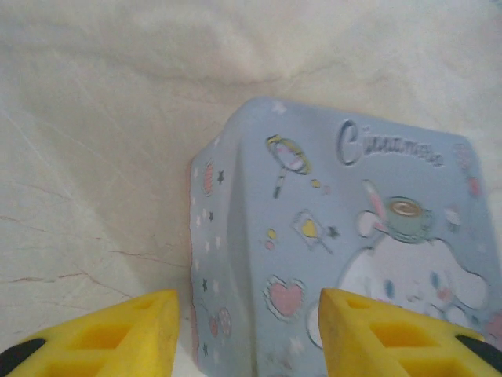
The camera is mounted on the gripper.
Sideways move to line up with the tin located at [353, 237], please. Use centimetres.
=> right 4.6
